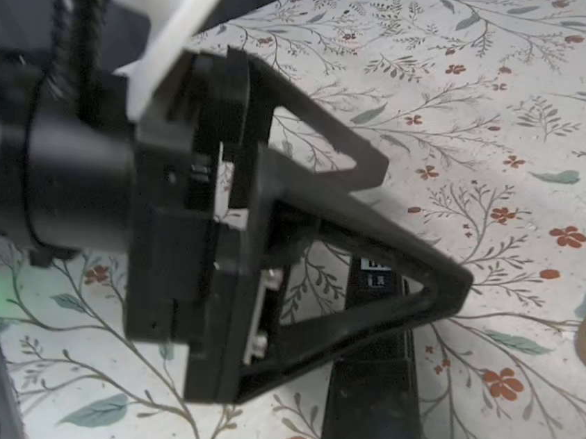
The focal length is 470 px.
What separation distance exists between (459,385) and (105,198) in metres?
0.15

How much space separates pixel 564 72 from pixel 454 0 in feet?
0.59

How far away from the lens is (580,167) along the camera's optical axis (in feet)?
0.92

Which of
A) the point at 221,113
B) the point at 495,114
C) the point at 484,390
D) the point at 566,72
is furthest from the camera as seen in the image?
the point at 566,72

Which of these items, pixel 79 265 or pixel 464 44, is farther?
pixel 464 44

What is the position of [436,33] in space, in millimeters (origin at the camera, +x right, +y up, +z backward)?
(137, 163, -450)

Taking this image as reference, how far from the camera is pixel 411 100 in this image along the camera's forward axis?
37.3 centimetres

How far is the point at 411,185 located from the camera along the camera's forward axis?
29.8cm

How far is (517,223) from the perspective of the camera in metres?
0.26

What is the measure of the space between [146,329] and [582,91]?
34.5cm

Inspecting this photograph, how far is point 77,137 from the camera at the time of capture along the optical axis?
141 mm

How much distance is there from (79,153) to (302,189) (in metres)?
0.07

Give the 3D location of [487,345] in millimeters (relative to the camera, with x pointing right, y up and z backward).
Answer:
(89, -54, -205)

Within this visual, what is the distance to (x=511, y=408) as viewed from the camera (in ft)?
0.60

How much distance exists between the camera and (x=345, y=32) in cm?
49.2

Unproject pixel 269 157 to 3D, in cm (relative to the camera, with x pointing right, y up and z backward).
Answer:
(-0.5, 1.3, -11.2)

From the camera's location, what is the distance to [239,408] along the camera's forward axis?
0.21 meters

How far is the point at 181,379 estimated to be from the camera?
0.23m

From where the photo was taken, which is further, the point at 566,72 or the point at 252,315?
the point at 566,72

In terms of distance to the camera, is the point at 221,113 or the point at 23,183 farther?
the point at 221,113

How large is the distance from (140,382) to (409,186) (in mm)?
190

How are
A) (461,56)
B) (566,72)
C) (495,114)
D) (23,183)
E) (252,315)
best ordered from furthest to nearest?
(461,56) → (566,72) → (495,114) → (23,183) → (252,315)

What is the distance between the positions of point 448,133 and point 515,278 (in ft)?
0.44
